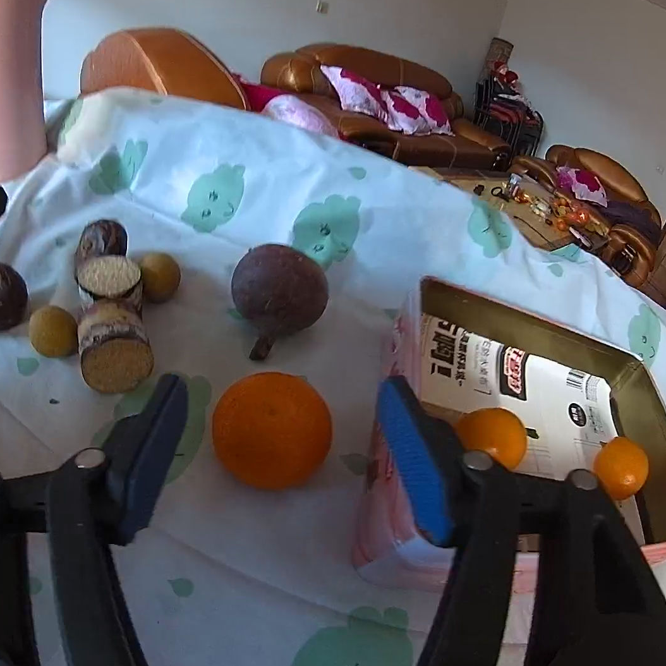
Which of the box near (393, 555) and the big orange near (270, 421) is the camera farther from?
big orange
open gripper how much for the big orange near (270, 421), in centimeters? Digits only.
4.5
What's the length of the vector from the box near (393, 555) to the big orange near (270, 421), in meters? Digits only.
0.065
